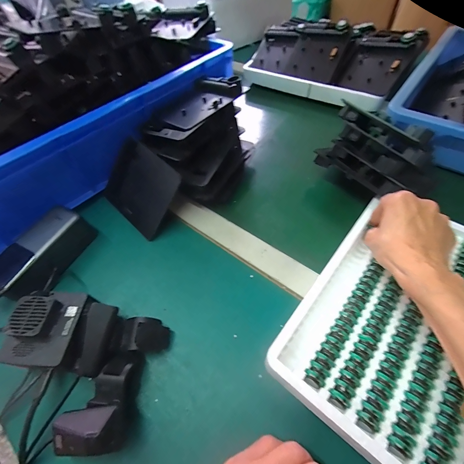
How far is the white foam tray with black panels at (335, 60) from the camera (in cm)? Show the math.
Edge pixels: (253, 53), (409, 74)
Actual size ≈ 34.3 cm
Size in the image = √((409 - 253)² + (74 - 53)²) = 157 px
Focal length ≈ 250 px
Depth = focal length · actual size / size in the image = 250 · 34.3 / 157 = 54.6 cm
